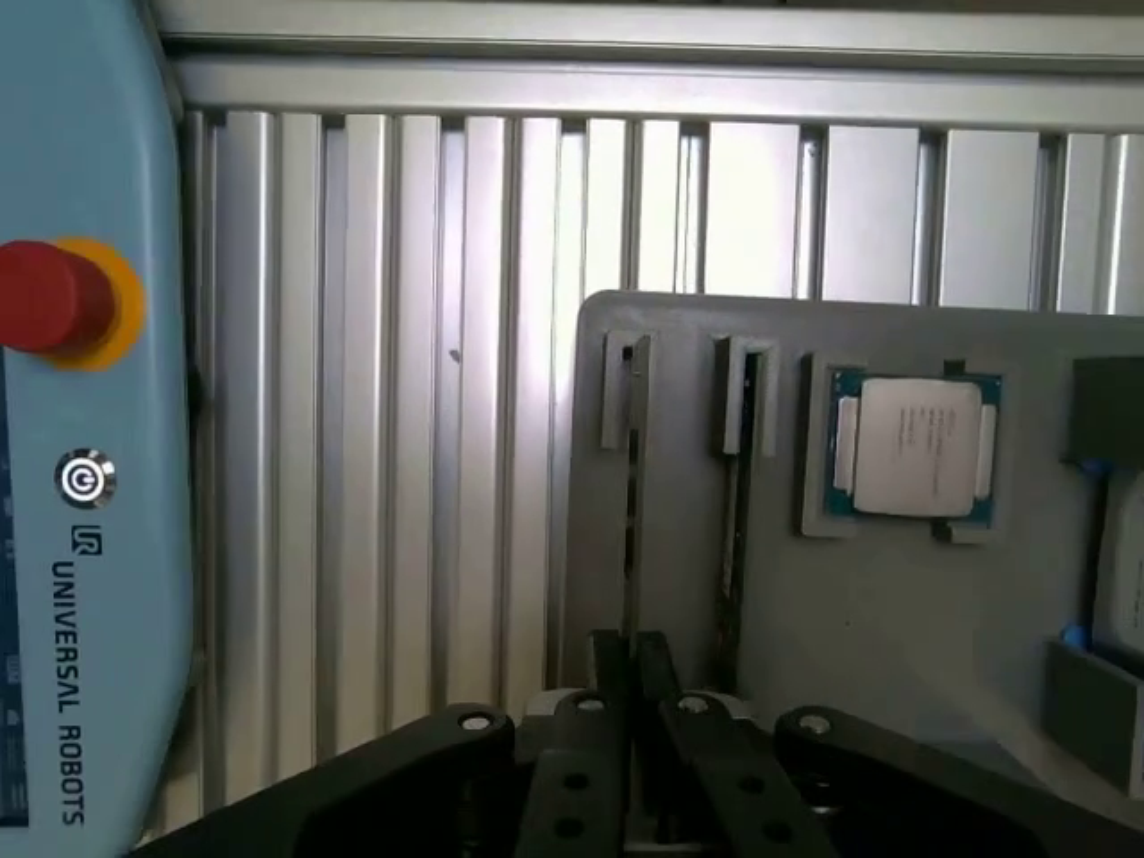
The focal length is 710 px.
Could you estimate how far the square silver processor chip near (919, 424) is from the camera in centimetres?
21.5
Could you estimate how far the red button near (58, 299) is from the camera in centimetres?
17.7
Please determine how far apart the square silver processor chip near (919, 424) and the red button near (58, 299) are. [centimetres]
24.3
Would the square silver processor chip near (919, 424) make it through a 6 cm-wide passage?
yes
